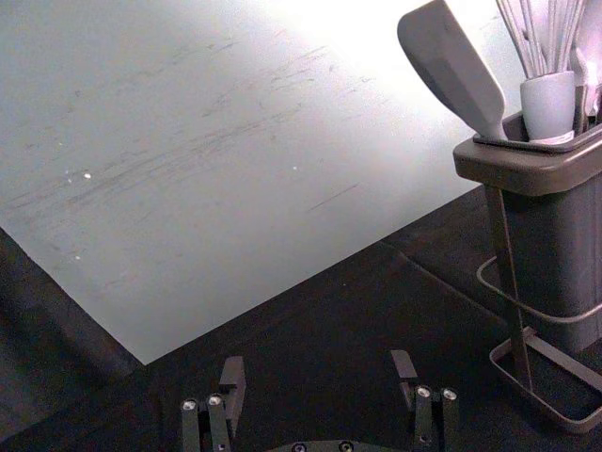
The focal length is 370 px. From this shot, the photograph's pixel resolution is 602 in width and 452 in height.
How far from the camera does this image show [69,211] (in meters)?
0.597

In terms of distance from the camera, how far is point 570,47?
0.567 ft

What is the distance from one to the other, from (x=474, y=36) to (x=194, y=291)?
2.470ft

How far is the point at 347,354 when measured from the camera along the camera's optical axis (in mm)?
316

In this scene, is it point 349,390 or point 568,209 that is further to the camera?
point 349,390

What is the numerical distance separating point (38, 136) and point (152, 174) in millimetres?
169

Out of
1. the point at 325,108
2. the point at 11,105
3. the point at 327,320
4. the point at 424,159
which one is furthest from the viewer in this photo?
the point at 424,159

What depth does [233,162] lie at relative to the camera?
0.657 meters

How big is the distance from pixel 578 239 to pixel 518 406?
0.122 metres

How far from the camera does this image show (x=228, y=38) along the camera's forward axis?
0.595 m

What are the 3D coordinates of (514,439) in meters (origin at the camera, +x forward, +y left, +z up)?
(0.209, -0.121, -0.125)

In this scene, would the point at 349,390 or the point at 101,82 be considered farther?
the point at 101,82

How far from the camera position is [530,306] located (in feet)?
0.644

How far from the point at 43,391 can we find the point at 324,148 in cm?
59.7

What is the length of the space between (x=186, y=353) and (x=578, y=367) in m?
0.350

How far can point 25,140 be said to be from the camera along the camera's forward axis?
549 mm

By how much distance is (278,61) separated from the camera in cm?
63.1

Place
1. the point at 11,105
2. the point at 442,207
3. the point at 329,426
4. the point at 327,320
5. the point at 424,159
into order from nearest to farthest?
the point at 329,426 → the point at 327,320 → the point at 442,207 → the point at 11,105 → the point at 424,159

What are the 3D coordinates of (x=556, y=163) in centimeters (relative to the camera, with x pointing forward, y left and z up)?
(13.8, -9.6, 2.1)

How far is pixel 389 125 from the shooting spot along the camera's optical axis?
0.737m

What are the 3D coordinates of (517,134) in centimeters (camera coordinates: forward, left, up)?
(19.1, -11.2, 4.5)

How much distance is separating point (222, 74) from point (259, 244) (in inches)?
12.22

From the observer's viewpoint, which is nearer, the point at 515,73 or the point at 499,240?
the point at 499,240
